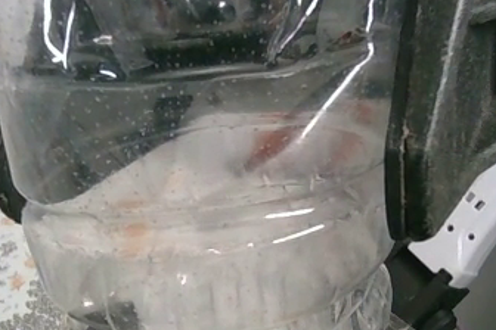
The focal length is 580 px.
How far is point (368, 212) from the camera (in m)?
0.08
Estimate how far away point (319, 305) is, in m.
0.08
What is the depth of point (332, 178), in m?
0.07
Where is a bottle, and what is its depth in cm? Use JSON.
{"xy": [195, 40], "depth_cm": 6.5}
